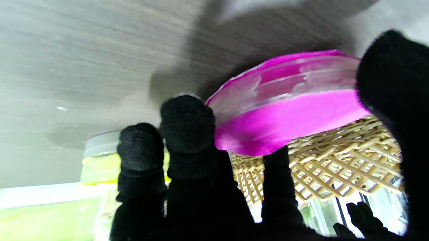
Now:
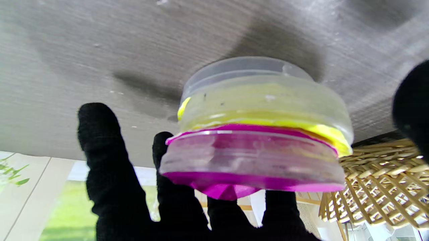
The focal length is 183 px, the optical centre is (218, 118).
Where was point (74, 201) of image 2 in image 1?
[14, 226]
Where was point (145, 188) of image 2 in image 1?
[89, 199]
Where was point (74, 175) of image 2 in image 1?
[10, 202]
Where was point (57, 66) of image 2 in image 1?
out of view
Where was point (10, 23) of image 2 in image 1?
out of view
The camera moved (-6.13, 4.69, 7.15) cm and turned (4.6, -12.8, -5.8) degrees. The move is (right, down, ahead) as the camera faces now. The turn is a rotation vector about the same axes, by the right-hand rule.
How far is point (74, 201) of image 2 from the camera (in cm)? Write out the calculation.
In image 1: (14, 226)
Lens distortion: too large to triangulate
Estimated depth ≈ 32.3 cm
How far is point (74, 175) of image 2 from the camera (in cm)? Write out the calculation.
In image 1: (10, 202)
Lens distortion: too large to triangulate
Estimated depth ≈ 34.1 cm
